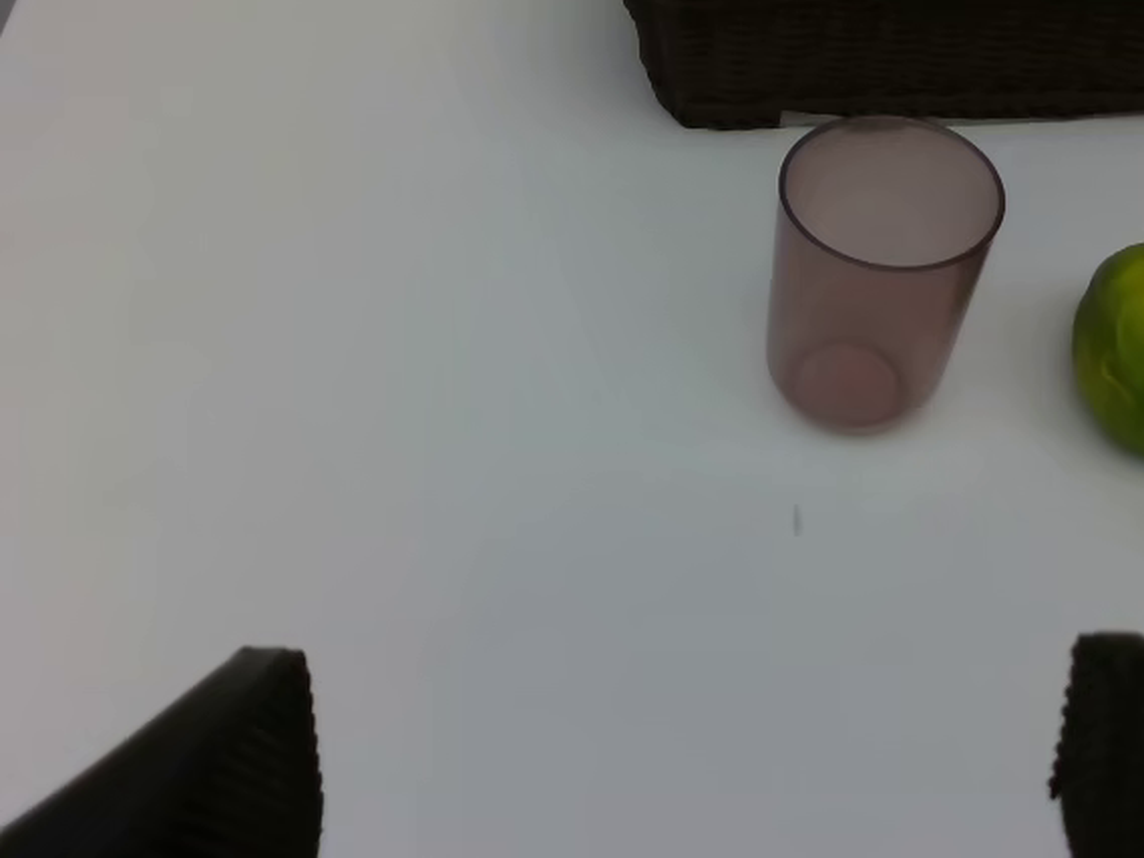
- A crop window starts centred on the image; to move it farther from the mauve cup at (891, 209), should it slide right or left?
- Left
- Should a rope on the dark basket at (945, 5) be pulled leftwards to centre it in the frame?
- Yes
